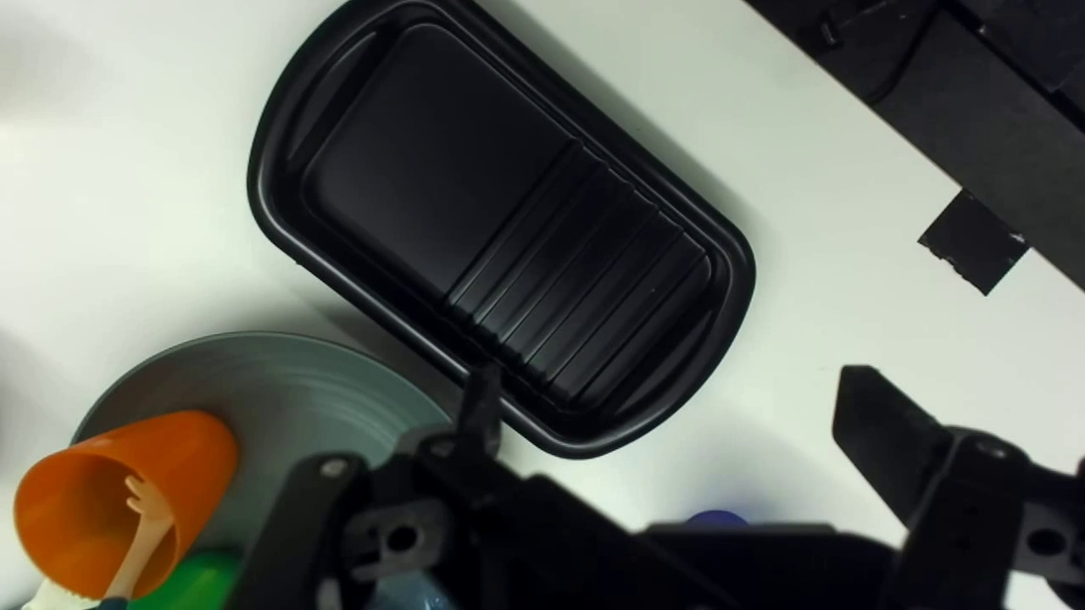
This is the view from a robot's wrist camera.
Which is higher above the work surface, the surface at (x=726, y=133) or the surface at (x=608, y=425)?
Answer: the surface at (x=608, y=425)
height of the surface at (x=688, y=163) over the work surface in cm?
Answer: roughly 0.0 centimetres
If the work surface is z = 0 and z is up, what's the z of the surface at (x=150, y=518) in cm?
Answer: roughly 5.1 centimetres
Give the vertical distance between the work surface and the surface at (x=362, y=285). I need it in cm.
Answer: roughly 2.7 centimetres
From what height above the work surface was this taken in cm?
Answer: roughly 34.4 centimetres
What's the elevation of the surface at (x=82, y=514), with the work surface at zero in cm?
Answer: roughly 5.8 centimetres
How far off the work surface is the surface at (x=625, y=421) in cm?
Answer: roughly 2.3 centimetres
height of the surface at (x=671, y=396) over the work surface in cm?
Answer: roughly 2.3 centimetres
